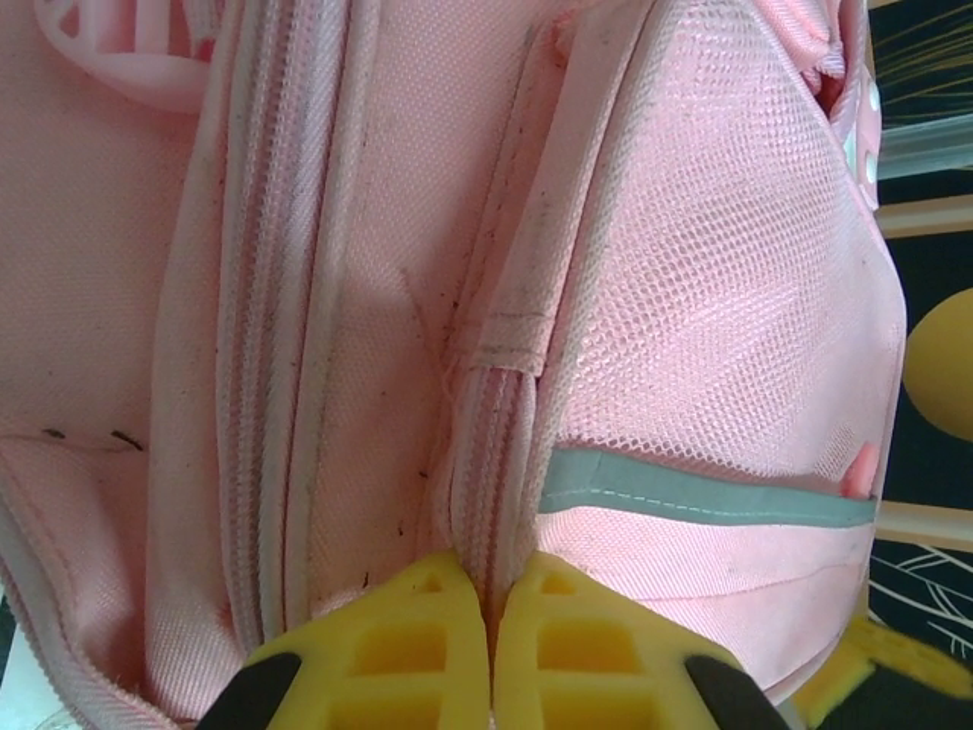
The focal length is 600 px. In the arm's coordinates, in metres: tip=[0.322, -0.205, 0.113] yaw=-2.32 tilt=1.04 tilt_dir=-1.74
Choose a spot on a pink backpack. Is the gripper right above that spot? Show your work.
Pink backpack: pixel (494, 388)
Going straight down, the gripper lands at: (383, 561)
Error right in the picture ≈ -0.006 m, ignoring height (the point only appears right of the landing spot because of the viewpoint)
Error up in the picture ≈ 0.031 m
Picture right, in the arm's axes = (cos(yaw), sin(yaw)) = (cos(-2.32), sin(-2.32)) = (-0.681, -0.732)
Picture up, in the arm's axes = (-sin(yaw), cos(yaw)) = (0.732, -0.681)
Move = error right × picture right + error up × picture up = -0.006 × (-0.681, -0.732) + 0.031 × (0.732, -0.681) = (0.027, -0.017) m
New position = tip + move = (0.322, -0.205) + (0.027, -0.017) = (0.349, -0.222) m
Length of the move = √(0.027² + (-0.017)²) = 0.032 m
Lined up (within 0.02 m)? 0.032 ≥ 0.02, so no
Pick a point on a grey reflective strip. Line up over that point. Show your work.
Grey reflective strip: pixel (586, 478)
Going straight down, the gripper lands at: (383, 561)
Error right in the picture ≈ 0.018 m
Error up in the picture ≈ 0.016 m
Picture right, in the arm's axes = (cos(yaw), sin(yaw)) = (cos(-2.32), sin(-2.32)) = (-0.681, -0.732)
Picture up, in the arm's axes = (-sin(yaw), cos(yaw)) = (0.732, -0.681)
Move = error right × picture right + error up × picture up = 0.018 × (-0.681, -0.732) + 0.016 × (0.732, -0.681) = (-0.001, -0.024) m
New position = tip + move = (0.322, -0.205) + (-0.001, -0.024) = (0.321, -0.229) m
Length of the move = √((-0.001)² + (-0.024)²) = 0.024 m
Lined up before moving (within 0.02 m)? 0.024 ≥ 0.02, so no
